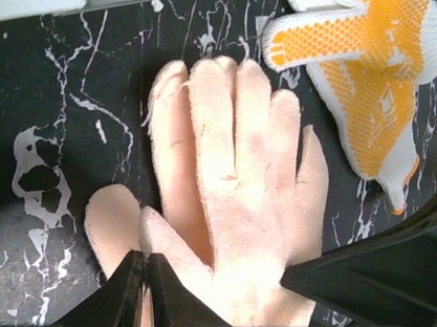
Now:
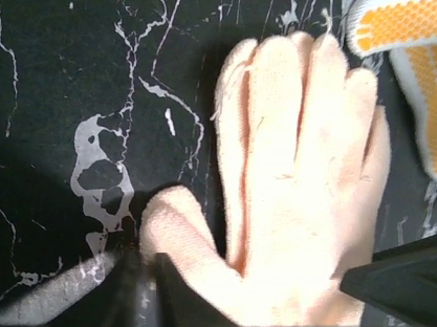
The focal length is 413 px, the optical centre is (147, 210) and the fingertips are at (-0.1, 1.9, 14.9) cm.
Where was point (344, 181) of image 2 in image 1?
[282, 186]
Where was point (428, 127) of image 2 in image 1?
[349, 131]
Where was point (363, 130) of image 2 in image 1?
[292, 141]
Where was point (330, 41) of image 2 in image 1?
[252, 64]
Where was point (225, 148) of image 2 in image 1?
[159, 152]
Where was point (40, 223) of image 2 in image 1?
out of view
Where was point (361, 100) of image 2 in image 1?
[287, 115]
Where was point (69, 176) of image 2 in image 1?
[11, 180]
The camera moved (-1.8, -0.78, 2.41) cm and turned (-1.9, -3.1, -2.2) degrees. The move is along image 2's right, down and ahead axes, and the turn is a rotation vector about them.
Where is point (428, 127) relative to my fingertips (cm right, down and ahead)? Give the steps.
Same point in image 1: (349, 131)
Lens distortion: small
With the camera's turn undone = (349, 131) rotated by (1.9, 3.1, 2.2) degrees = (382, 123)
Parallax in x = 382 - 428 = -46 px
Pixels from centre = 382 - 147 = 235 px
Depth = (focal length * move right - pixels from centre * move ahead) / parallax = (413 * (-1.8) - 235 * 2.41) / (-46) = (-743.4 - 566.35) / (-46) = -1309.75 / (-46) = 28.5 cm
Right of the camera ≈ 19.7 cm
Down from the camera ≈ -5.8 cm
From the fingertips = (right, down, depth) - fingertips = (19.7, -5.8, 28.5) - (-0.1, 1.9, 14.9) = (19.8, -7.7, 13.6) cm
Between the fingers? no
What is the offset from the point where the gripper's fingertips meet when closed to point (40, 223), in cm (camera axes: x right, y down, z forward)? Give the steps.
Same point in image 1: out of view, so can't triangulate
Estimated depth ≈ 13.9 cm
Right of the camera = (x - centre x) * depth / focal length = (40 - 147) * 13.9 / 413 = -3.6 cm
Down from the camera = (y - centre y) * depth / focal length = (223 - 210) * 13.9 / 413 = 0.4 cm
From the fingertips = (right, down, depth) - fingertips = (-3.6, 0.4, 13.9) - (-0.1, 1.9, 14.9) = (-3.5, -1.5, -1.0) cm
Between the fingers? maybe
